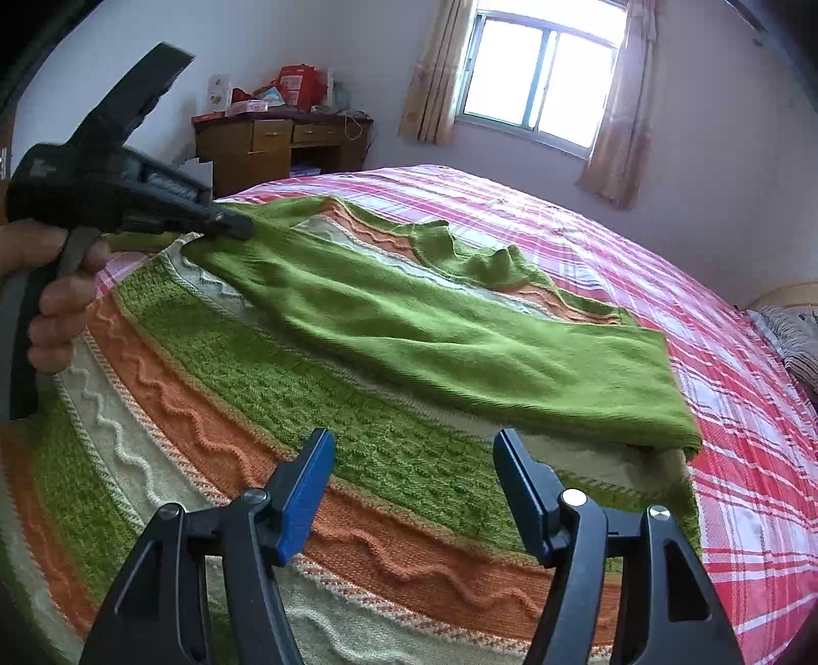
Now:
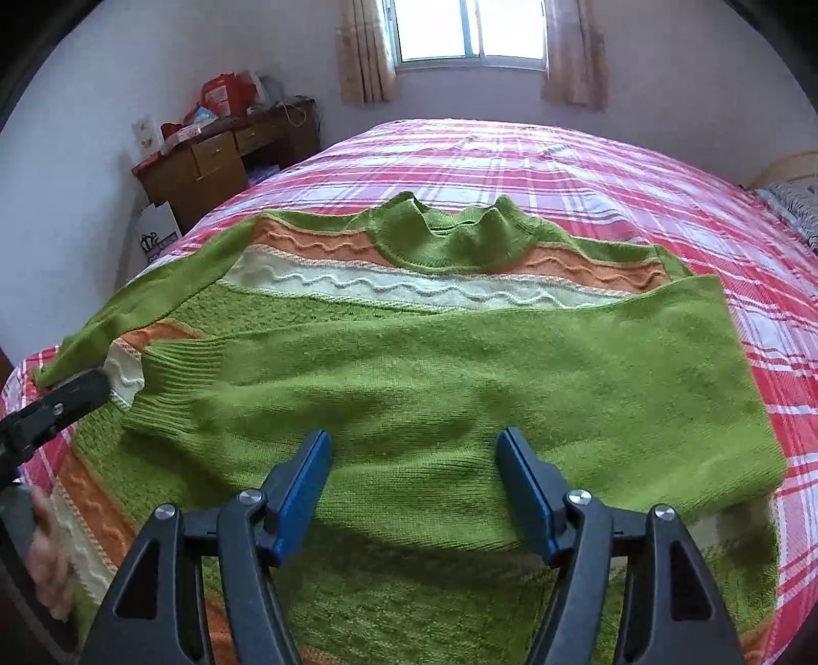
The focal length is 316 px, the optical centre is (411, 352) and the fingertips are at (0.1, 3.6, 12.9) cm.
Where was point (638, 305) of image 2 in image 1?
[590, 329]
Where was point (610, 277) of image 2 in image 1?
[577, 318]
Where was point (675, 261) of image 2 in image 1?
[632, 320]
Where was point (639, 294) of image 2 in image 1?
[593, 325]
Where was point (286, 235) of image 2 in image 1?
[346, 217]
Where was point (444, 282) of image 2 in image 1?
[457, 284]
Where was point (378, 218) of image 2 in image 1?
[418, 231]
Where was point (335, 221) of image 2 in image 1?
[384, 222]
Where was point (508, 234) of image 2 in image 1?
[511, 268]
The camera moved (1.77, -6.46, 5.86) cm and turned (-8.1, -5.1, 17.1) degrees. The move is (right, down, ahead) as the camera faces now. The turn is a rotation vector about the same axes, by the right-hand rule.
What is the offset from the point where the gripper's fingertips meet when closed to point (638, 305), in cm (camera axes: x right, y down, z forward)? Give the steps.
In image 1: (590, 329)
Lens distortion: noticeable, but triangulation still works here
Corrected for the turn = (590, 329) rotated by (8.1, 5.1, -17.1) degrees = (612, 220)
Parallax in y = 220 - 305 = -85 px
Pixels from centre = 220 - 352 = -132 px
Depth = (focal length * move down - pixels from centre * move ahead) / parallax = (316 * (-6.46) - (-132) * 5.86) / (-85) = (-2041.36 - (-773.52)) / (-85) = -1267.84 / (-85) = 14.9 cm
Right of the camera ≈ 13.3 cm
Down from the camera ≈ -2.8 cm
Offset = (right, down, depth) - fingertips = (13.3, -2.8, 14.9) - (0.1, 3.6, 12.9) = (13.2, -6.4, 2.0) cm
Would the fingertips close on that exact spot? no
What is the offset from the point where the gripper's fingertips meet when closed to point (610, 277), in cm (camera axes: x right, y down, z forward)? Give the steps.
In image 1: (577, 318)
Lens distortion: noticeable, but triangulation still works here
Corrected for the turn = (577, 318) rotated by (8.1, 5.1, -17.1) degrees = (595, 213)
Parallax in y = 213 - 277 = -64 px
Pixels from centre = 213 - 352 = -139 px
Depth = (focal length * move down - pixels from centre * move ahead) / parallax = (316 * (-6.46) - (-139) * 5.86) / (-64) = (-2041.36 - (-814.54)) / (-64) = -1226.82 / (-64) = 19.2 cm
Right of the camera ≈ 14.5 cm
Down from the camera ≈ -5.4 cm
Offset = (right, down, depth) - fingertips = (14.5, -5.4, 19.2) - (0.1, 3.6, 12.9) = (14.4, -9.0, 6.3) cm
Would the fingertips close on that exact spot? no
